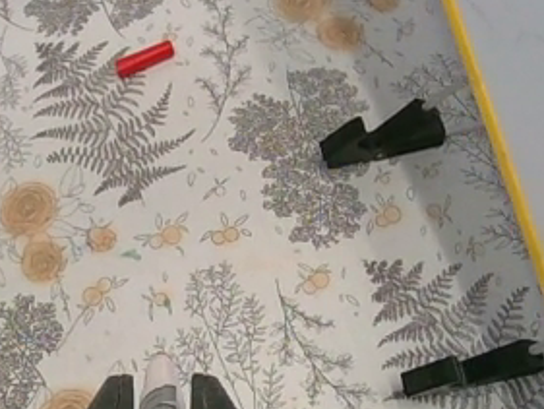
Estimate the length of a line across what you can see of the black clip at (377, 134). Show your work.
Physical size: about 7.0 cm
Edge pixels: (322, 149), (440, 119)
Size in the image = sqrt((440 - 322)^2 + (149 - 119)^2) = 122 px
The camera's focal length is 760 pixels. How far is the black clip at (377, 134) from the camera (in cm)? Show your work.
Distance = focal length * physical size / size in the image = 760 * 7.0 / 122 = 43.6 cm
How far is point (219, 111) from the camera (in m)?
0.500
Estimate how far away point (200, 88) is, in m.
0.510
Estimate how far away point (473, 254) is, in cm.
43.2
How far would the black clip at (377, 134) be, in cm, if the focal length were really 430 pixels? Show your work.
Distance = focal length * physical size / size in the image = 430 * 7.0 / 122 = 24.7 cm
